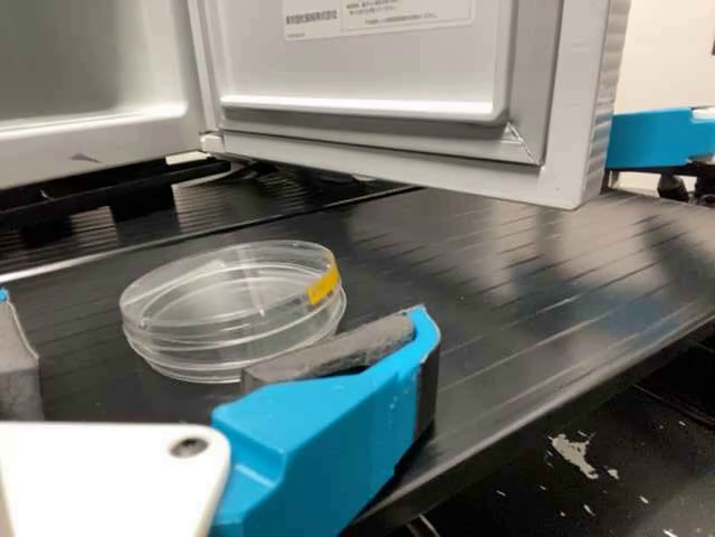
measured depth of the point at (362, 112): 29.7 cm
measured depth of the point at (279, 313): 19.0 cm
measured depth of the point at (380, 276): 27.0 cm
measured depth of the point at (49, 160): 35.1 cm
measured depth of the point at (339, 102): 31.5 cm
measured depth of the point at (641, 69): 84.6 cm
